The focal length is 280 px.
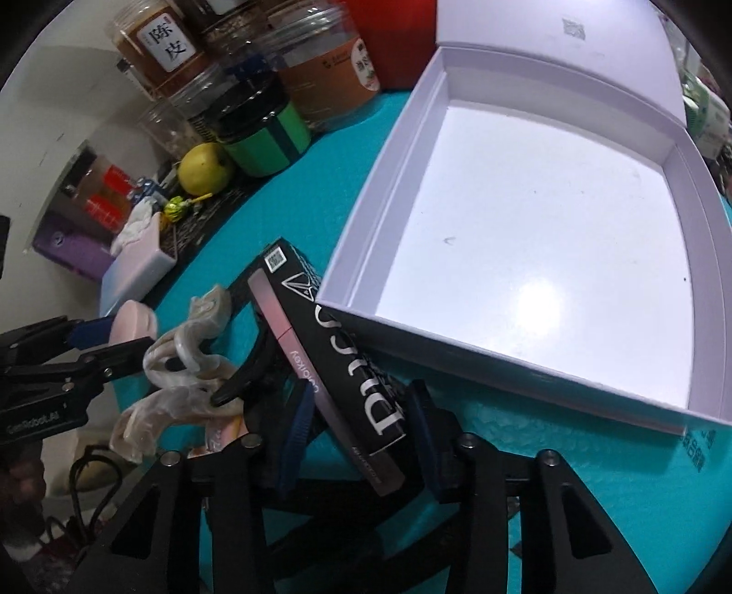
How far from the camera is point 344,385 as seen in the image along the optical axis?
0.370 feet

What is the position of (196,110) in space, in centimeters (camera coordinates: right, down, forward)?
(-15.1, -18.5, 17.6)

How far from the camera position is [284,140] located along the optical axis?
7.49 inches

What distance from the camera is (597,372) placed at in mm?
103

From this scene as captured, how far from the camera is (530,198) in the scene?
0.139m

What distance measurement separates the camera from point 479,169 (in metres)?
0.155

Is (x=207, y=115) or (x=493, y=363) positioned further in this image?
(x=207, y=115)

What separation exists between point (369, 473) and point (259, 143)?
0.757ft

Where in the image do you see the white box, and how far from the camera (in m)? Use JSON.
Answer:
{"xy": [394, 160], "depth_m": 0.119}

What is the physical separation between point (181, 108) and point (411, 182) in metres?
0.230

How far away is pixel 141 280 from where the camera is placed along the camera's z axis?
0.677ft

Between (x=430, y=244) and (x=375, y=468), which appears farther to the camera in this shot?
(x=430, y=244)

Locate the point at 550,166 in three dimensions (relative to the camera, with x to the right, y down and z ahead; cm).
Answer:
(12.9, -9.9, 14.1)

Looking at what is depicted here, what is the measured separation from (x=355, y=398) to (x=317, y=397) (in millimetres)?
21

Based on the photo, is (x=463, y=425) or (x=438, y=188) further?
(x=438, y=188)

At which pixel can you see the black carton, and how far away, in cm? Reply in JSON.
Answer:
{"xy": [352, 366], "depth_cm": 11.4}

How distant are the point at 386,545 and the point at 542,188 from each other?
0.225 m

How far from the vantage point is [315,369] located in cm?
12.0

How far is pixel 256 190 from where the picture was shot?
0.219 meters
